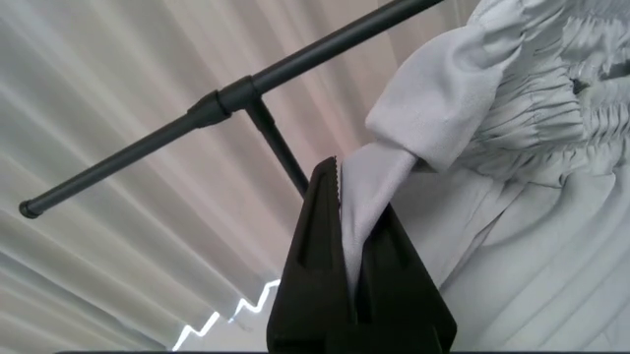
Q: Depth estimate for the spot at pixel x=58, y=119, please. Measure in inches.
A: 39.4
Q: If you measured straight from the spot at pixel x=235, y=129 to the spot at pixel x=322, y=121 with a ruler, what would you get in inches?
A: 12.4
Q: What is the depth value of the spot at pixel x=172, y=112 in inches?
A: 40.9
Q: From the camera, how far is the spot at pixel x=235, y=129 in inches?
A: 45.0
Q: Next, the distance between the spot at pixel x=88, y=238 and the spot at pixel x=58, y=119. Measure in inches.
A: 20.1
